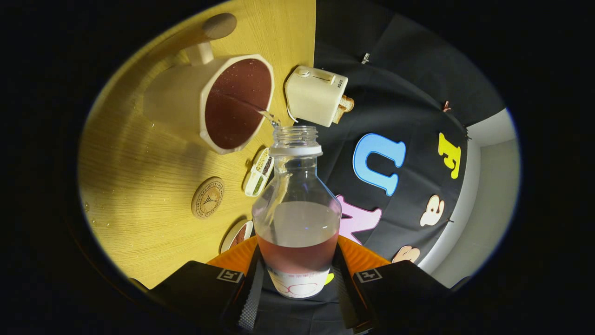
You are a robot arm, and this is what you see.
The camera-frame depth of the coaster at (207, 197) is 8.8 in.
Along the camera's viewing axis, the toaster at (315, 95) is 14.9 in out.
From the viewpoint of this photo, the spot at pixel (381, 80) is 30.8 in away.
